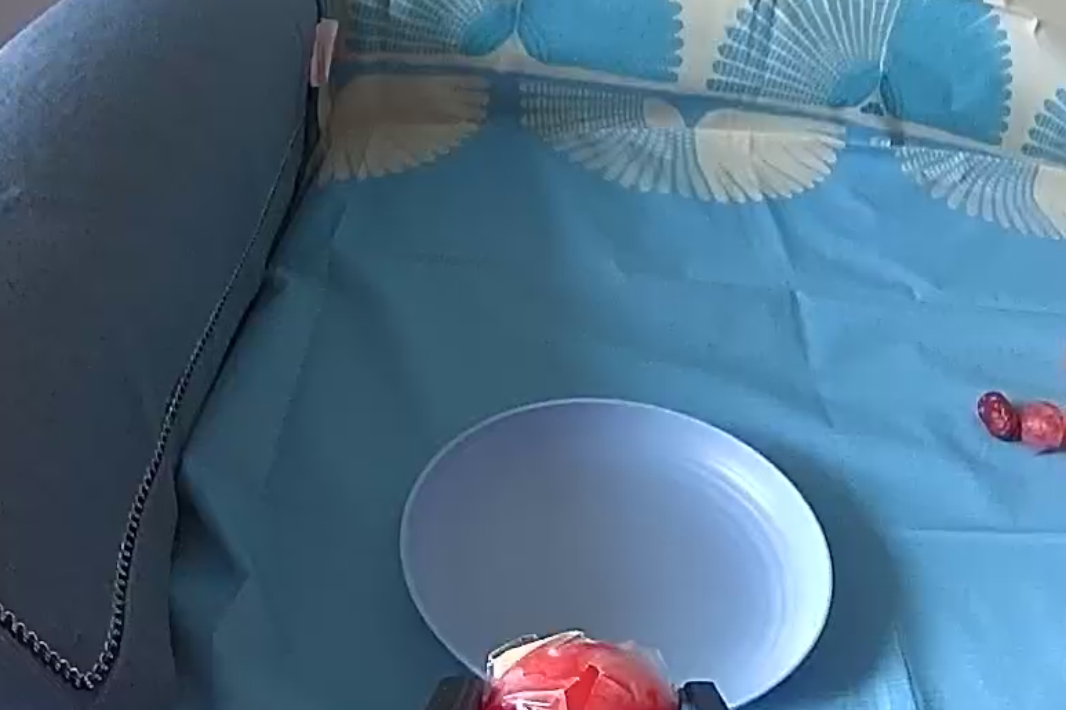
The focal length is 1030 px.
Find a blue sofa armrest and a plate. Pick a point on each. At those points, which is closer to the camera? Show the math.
Blue sofa armrest: at (88, 210), depth ≈ 41.9 cm
Plate: at (625, 521), depth ≈ 49.1 cm
Compare the depths: 41.9 < 49.1
Closer: blue sofa armrest
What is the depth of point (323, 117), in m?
0.756
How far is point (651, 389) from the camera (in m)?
0.577
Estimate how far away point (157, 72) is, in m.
0.520
